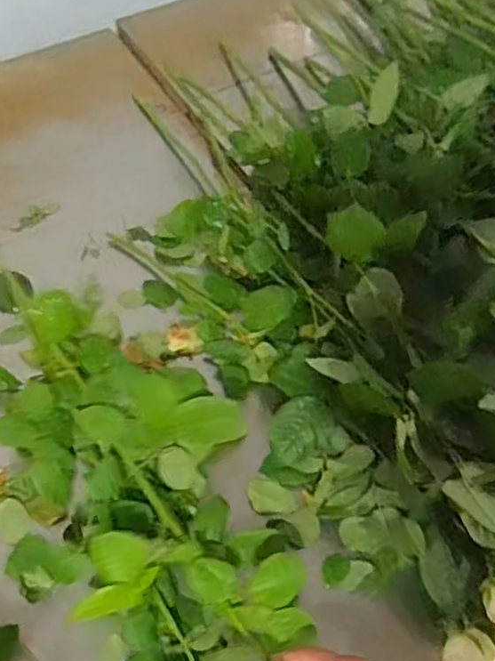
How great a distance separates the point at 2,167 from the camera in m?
0.829

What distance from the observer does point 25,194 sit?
2.649 ft

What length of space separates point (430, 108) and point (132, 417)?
448mm

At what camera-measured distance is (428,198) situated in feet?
2.253

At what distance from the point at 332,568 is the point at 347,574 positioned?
0.016 meters

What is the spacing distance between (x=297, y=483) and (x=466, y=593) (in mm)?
171

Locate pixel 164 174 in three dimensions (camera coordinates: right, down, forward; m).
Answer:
(-0.095, -0.176, 0.833)

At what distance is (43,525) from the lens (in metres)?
0.582

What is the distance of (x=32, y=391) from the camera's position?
0.609 meters

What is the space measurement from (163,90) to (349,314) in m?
0.433

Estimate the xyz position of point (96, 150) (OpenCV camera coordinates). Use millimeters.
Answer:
(-175, -205, 845)

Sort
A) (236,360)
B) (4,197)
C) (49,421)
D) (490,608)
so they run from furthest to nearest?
(4,197)
(236,360)
(49,421)
(490,608)

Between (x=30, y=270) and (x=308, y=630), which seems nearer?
(x=308, y=630)

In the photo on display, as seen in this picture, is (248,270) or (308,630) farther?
(248,270)

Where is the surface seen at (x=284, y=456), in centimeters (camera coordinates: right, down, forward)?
(3.4, 11.6, 61.8)

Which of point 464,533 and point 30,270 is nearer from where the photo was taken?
point 464,533

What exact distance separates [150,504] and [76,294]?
26.8 centimetres

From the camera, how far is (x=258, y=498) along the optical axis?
1.999 ft

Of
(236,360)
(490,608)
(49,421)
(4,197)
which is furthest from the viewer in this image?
(4,197)

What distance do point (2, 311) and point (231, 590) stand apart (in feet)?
1.232

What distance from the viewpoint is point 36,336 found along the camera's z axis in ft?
2.165

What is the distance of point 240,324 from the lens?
0.697m

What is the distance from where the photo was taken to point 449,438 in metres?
0.574
